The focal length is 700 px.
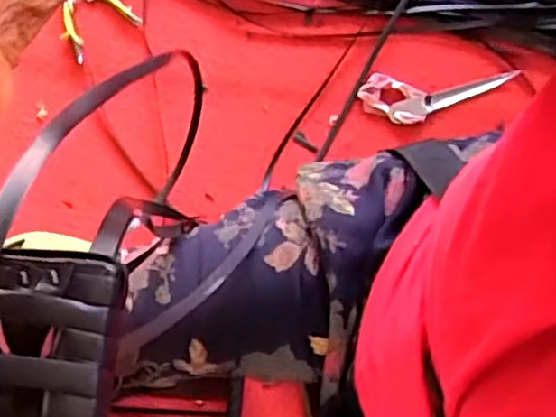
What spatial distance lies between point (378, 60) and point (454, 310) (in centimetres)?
65.3

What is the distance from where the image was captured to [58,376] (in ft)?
0.683

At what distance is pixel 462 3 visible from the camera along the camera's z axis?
3.137 feet

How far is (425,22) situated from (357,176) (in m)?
0.509

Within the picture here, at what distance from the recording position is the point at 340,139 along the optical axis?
927 mm

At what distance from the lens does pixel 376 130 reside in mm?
925

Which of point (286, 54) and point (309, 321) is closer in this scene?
point (309, 321)

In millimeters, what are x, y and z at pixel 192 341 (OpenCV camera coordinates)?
(-57, 90, 469)

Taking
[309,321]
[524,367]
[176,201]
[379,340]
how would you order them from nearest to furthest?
[524,367] < [379,340] < [309,321] < [176,201]

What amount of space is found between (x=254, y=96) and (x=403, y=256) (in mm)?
561

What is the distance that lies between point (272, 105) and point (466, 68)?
273 mm

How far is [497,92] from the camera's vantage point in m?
0.929

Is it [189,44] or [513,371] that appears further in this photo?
[189,44]

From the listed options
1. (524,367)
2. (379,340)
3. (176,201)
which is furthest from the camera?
(176,201)

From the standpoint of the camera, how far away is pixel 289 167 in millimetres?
933

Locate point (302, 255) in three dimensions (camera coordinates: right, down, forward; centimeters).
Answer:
(1.7, 3.2, 47.6)

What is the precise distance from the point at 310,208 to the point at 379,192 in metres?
0.052

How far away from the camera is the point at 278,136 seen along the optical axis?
0.947 meters

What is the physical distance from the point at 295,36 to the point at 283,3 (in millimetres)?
49

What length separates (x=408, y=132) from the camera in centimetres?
92.8

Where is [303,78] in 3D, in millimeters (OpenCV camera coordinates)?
(36, -180, 963)

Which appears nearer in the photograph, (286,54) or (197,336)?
(197,336)

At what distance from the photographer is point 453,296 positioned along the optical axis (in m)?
0.361
